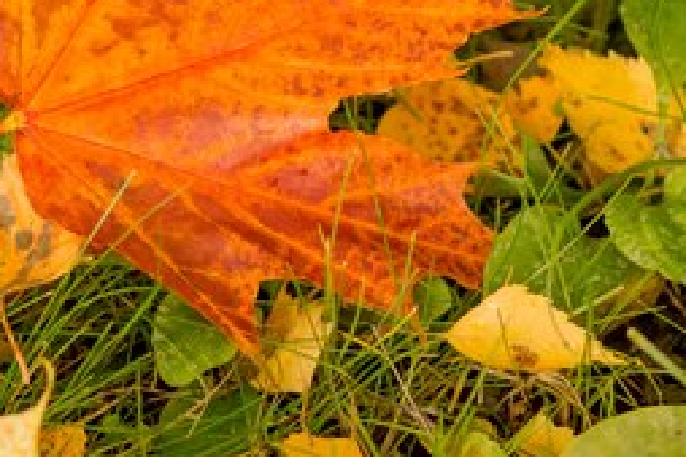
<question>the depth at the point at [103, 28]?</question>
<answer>From the viewpoint of this photo, the point at [103, 28] is 41.7 cm away.</answer>
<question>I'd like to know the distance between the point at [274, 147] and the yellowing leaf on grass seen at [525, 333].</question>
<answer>Between the point at [274, 147] and the yellowing leaf on grass seen at [525, 333], the distance is 5.9 cm.</answer>
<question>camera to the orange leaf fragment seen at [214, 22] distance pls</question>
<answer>The distance from the camera to the orange leaf fragment seen at [214, 22] is 41.5 cm.</answer>
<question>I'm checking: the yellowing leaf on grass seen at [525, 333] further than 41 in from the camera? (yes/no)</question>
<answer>no</answer>
